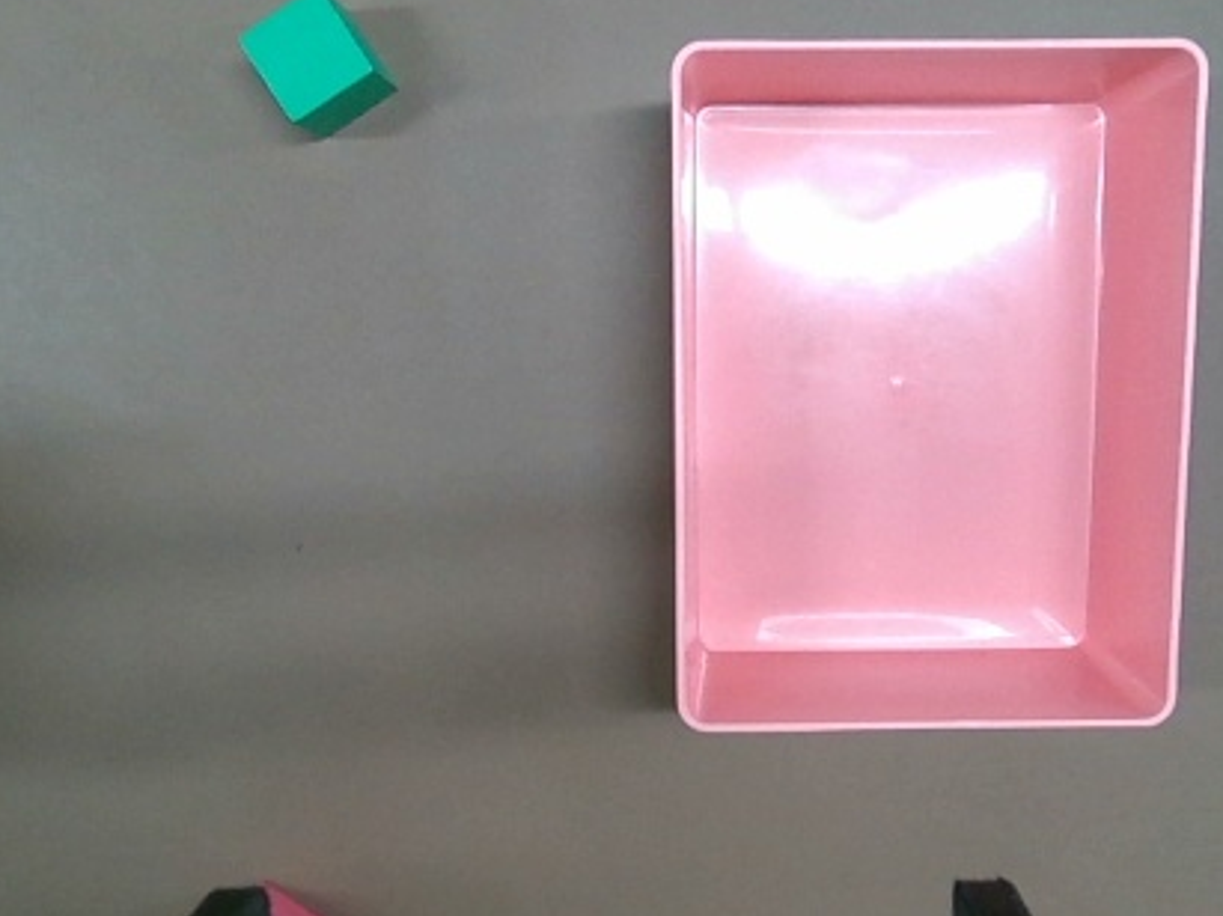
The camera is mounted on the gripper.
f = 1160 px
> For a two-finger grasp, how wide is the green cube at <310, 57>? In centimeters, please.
~5.3 cm
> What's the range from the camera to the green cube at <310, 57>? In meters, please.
~0.560 m
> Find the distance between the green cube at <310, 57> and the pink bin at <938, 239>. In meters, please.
~0.334 m
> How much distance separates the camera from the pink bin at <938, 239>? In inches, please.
~24.4 in
